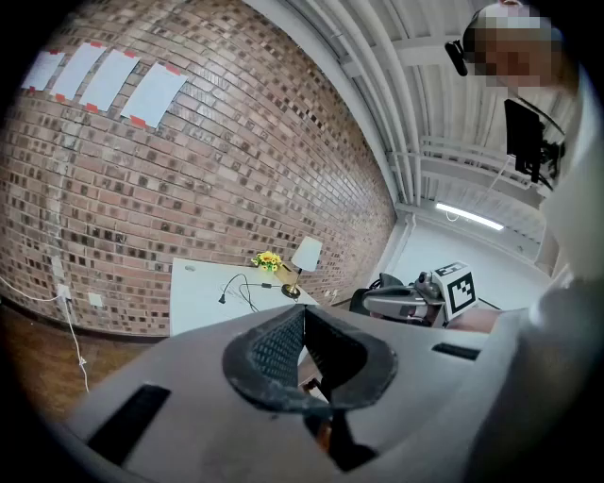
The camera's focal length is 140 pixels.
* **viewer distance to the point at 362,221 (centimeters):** 198.4
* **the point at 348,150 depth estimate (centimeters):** 123.9
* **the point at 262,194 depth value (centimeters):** 86.6
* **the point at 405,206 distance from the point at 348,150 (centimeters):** 237.4
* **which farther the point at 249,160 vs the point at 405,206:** point at 405,206
